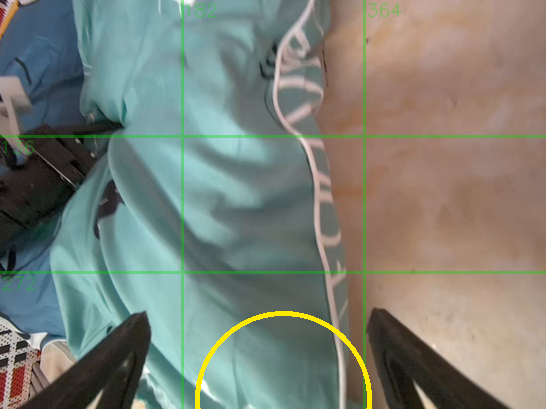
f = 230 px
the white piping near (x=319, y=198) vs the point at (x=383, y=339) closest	the point at (x=383, y=339)
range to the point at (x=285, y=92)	129 millimetres
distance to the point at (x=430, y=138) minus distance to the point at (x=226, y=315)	45 millimetres
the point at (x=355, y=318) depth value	170 millimetres
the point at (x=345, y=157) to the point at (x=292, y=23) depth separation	50 millimetres
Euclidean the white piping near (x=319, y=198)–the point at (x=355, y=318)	101 millimetres
